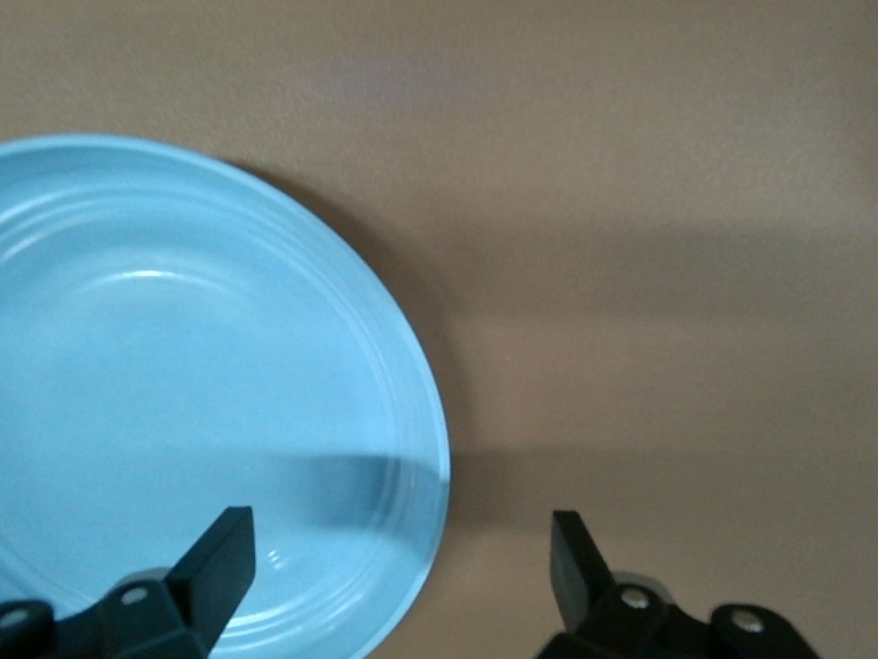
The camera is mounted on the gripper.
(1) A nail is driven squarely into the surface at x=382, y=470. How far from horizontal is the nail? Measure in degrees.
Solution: 78°
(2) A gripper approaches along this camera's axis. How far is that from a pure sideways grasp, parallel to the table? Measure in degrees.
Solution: 77°
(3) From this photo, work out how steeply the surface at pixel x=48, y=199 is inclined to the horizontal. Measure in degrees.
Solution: 16°
